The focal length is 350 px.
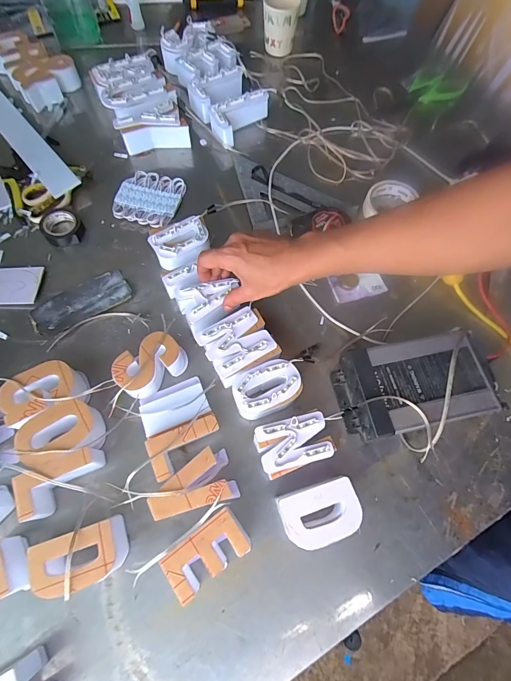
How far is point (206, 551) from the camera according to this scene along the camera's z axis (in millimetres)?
357

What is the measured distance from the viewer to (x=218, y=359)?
1.416 ft

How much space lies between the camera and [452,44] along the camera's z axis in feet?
4.047

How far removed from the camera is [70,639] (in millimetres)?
364

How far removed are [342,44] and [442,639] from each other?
5.178 ft

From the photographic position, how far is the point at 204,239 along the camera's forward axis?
50.4 centimetres

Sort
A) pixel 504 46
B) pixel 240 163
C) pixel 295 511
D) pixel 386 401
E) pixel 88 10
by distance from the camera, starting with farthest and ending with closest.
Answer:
pixel 504 46 → pixel 88 10 → pixel 240 163 → pixel 386 401 → pixel 295 511

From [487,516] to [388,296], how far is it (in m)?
0.308

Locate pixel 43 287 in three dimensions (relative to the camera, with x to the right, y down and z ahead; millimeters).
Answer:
(-312, -78, 514)

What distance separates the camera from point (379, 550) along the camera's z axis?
1.300 ft

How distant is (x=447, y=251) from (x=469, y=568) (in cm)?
52.4

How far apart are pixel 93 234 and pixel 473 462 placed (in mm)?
639

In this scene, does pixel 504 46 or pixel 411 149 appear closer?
pixel 411 149

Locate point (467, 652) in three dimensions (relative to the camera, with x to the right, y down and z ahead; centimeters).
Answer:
(60.1, 88.6, 98.9)

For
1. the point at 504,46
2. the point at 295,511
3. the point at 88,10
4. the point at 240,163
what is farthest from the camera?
the point at 504,46

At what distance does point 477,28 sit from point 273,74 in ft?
3.349

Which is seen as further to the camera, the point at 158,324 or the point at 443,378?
the point at 158,324

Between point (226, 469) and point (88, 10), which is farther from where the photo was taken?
point (88, 10)

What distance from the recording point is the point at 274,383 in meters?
0.423

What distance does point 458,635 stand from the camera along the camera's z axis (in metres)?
1.009

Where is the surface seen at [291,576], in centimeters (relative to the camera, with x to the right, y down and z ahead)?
(4.0, 26.7, 39.4)

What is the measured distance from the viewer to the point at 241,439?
0.460 m

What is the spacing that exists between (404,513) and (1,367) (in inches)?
21.55
